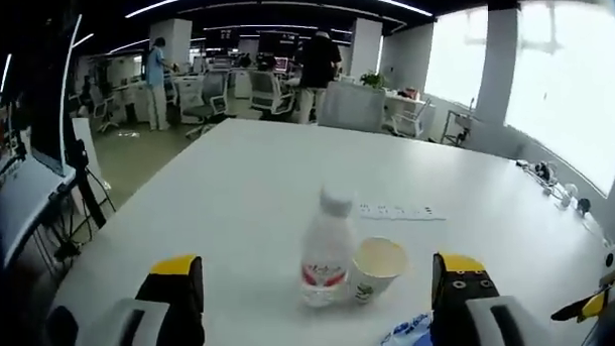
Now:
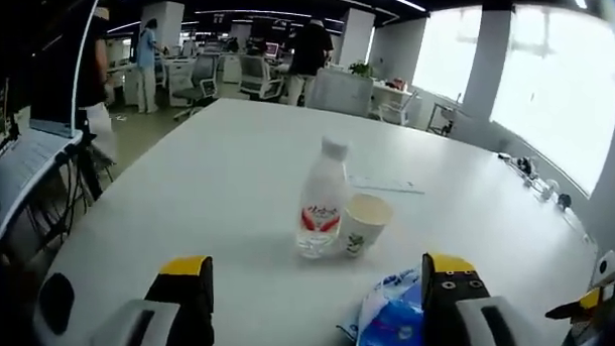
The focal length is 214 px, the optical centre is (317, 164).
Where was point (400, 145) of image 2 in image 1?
[416, 163]
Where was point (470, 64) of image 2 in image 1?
[480, 67]
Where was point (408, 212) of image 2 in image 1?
[425, 243]
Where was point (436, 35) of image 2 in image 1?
[444, 40]
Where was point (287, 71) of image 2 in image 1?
[298, 85]
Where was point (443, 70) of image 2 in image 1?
[454, 75]
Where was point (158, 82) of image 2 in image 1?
[169, 99]
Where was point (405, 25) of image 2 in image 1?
[413, 32]
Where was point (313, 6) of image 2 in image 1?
[319, 18]
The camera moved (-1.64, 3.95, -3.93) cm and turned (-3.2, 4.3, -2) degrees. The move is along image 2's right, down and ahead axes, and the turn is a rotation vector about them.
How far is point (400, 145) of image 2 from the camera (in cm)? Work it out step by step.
Match in image 1: (416, 163)
Lens distortion: too large to triangulate
Estimated depth ≈ 77.7 cm
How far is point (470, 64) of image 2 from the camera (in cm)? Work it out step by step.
Match in image 1: (480, 67)
Lens distortion: too large to triangulate
Estimated depth ≈ 236.9 cm
